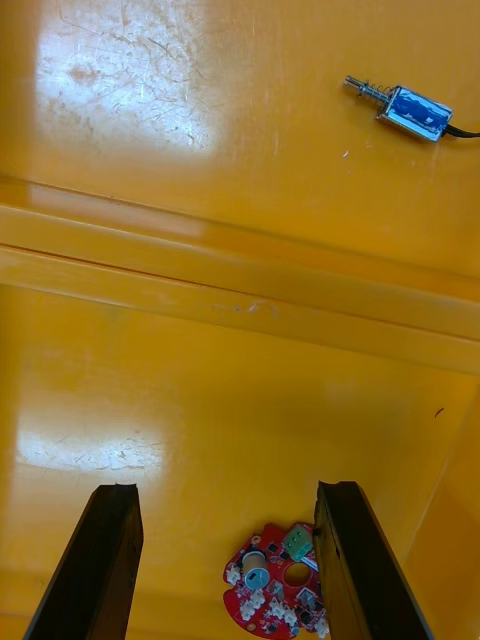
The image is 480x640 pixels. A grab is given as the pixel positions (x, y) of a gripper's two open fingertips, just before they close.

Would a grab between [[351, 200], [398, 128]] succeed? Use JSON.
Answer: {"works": false, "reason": "finger_hits_object"}

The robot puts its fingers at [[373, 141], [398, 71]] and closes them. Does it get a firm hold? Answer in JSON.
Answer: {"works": true}

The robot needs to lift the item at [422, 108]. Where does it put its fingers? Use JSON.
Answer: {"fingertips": [[376, 146], [415, 69]]}

